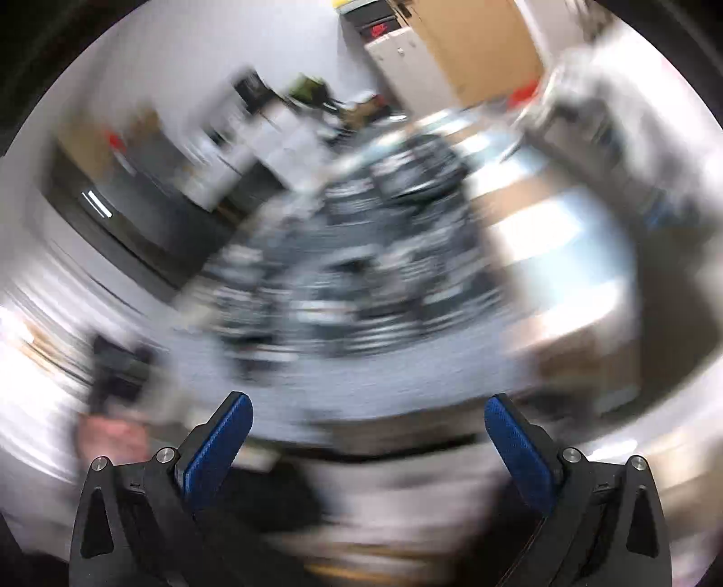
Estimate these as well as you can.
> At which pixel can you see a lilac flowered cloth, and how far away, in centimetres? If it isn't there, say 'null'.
null
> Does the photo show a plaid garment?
Yes.
